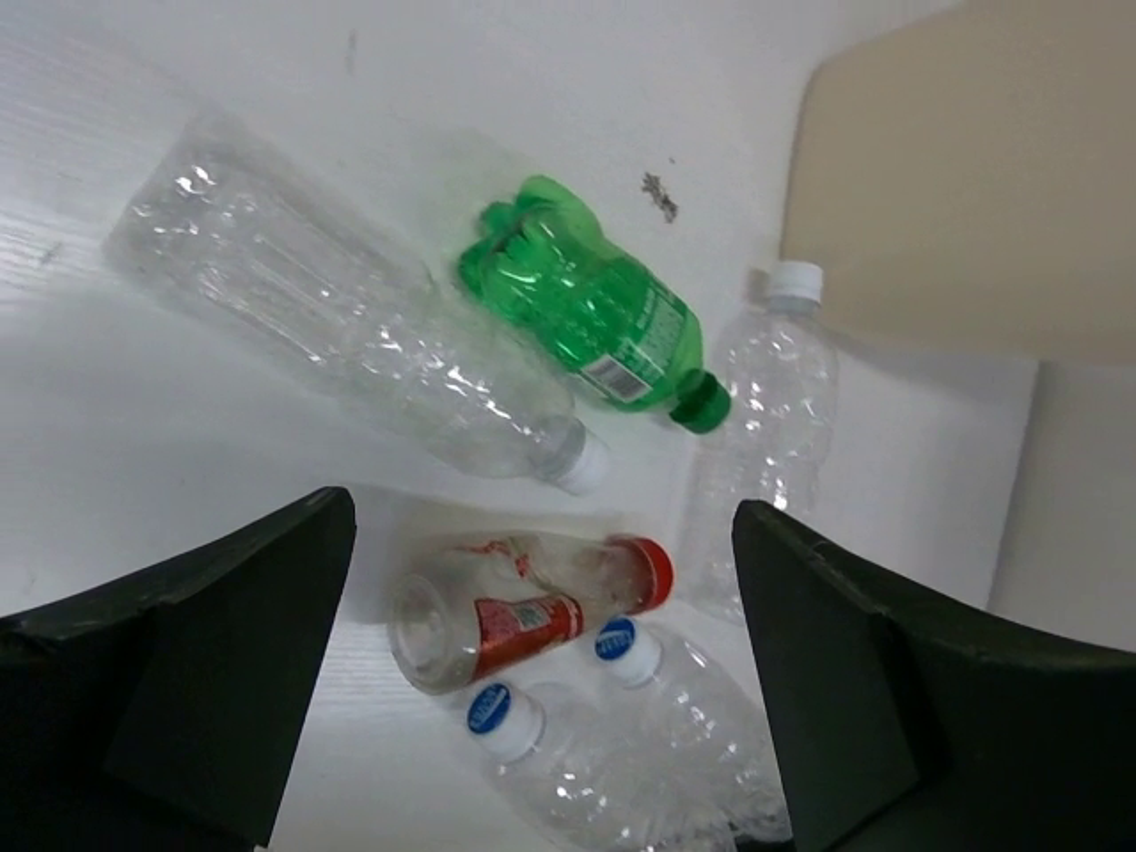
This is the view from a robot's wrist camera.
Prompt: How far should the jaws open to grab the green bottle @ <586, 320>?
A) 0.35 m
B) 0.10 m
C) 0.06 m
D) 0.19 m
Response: C

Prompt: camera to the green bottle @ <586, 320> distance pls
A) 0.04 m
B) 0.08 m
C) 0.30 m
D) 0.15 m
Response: C

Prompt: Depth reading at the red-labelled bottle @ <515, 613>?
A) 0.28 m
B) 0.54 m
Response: A

